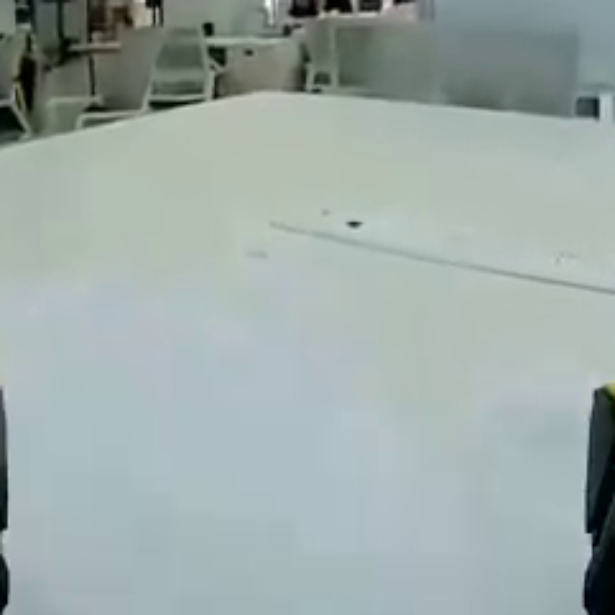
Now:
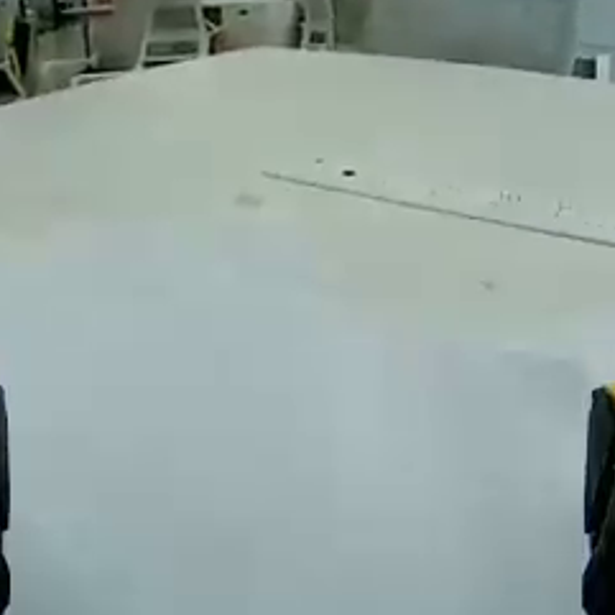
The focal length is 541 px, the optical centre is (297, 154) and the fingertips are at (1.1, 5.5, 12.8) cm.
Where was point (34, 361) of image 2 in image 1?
[43, 399]
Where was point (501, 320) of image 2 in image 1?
[504, 364]
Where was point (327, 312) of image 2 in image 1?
[333, 363]
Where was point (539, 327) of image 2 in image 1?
[539, 374]
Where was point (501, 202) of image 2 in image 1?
[504, 251]
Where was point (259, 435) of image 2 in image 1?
[264, 478]
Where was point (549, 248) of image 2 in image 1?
[551, 297]
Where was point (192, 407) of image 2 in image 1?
[199, 450]
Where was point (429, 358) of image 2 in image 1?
[432, 405]
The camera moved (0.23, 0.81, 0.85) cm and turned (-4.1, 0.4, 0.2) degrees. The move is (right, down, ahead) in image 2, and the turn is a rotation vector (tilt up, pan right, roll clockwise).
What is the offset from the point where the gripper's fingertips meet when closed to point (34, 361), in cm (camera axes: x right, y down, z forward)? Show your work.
Same point in image 1: (43, 399)
Lens distortion: too large to triangulate
Depth ≈ 19.1 cm
Right of the camera ≈ -10.8 cm
Down from the camera ≈ 8.5 cm
From the fingertips = (right, down, depth) - fingertips = (-10.8, 8.5, 19.1) - (1.1, 5.5, 12.8) = (-11.9, 3.0, 6.3) cm
Would closing now pinch that exact spot? no
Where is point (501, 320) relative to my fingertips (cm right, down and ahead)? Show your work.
Same point in image 1: (504, 364)
Lens distortion: too large to triangulate
Depth ≈ 21.9 cm
Right of the camera ≈ 9.0 cm
Down from the camera ≈ 7.4 cm
From the fingertips = (right, down, depth) - fingertips = (9.0, 7.4, 21.9) - (1.1, 5.5, 12.8) = (7.9, 1.9, 9.1) cm
Would closing now pinch that exact spot? no
